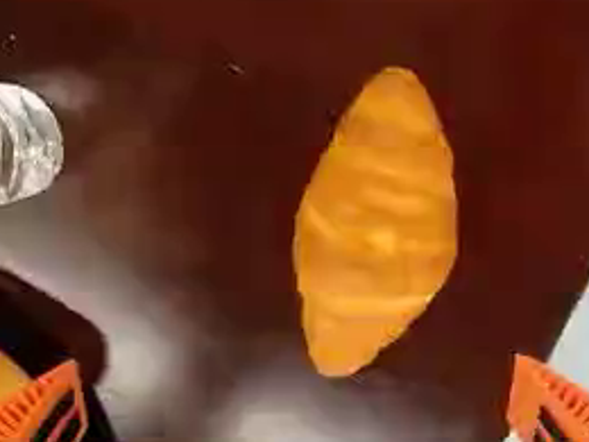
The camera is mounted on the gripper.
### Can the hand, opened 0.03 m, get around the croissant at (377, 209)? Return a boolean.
false

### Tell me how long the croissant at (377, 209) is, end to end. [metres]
0.123

